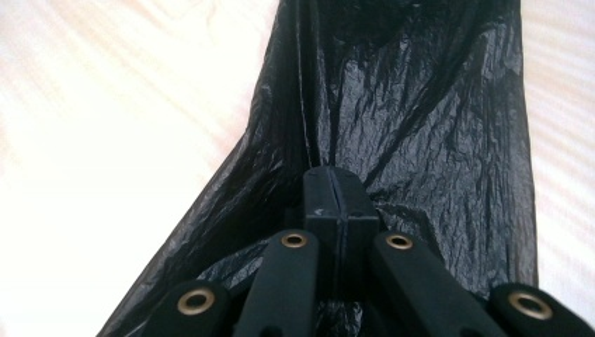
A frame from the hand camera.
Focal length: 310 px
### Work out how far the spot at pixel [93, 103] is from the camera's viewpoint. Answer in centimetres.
That's 14 cm.

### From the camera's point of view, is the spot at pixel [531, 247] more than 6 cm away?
yes

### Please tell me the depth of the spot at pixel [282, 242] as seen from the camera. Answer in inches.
I'd say 3 in.

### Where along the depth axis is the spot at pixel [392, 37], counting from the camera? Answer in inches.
Close to 6 in.

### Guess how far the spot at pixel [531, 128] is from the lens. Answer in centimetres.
It's about 11 cm away.

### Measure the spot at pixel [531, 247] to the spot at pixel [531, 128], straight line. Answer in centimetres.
That's roughly 5 cm.

